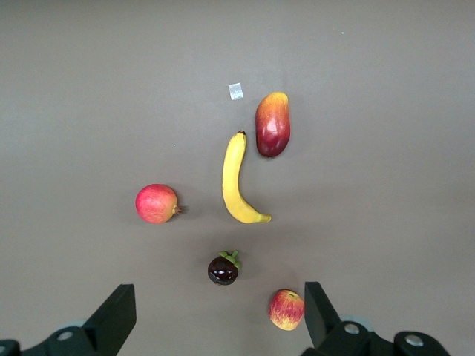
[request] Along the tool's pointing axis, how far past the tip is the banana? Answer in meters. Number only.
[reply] 0.392
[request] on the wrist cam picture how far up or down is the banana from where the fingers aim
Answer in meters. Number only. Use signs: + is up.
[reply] 0.029
